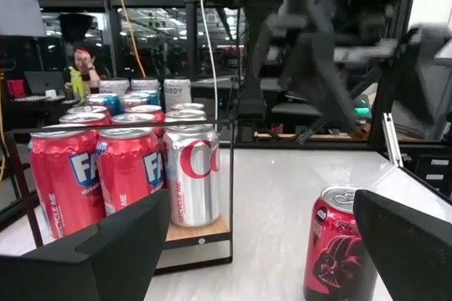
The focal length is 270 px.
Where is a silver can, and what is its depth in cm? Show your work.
Pixel: (177, 91)
Edges: (164, 95), (190, 93)
Size in pixels = √((190 − 164)² + (95 − 93)²) = 26 px
True size ≈ 5.4 cm
Depth = focal length × true size / size in pixels = 270 × 5.4 / 26 = 56.1 cm
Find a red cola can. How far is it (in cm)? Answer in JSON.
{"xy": [340, 272], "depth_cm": 23.5}
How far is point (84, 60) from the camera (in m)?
2.410
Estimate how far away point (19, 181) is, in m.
0.246
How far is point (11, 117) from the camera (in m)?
2.002
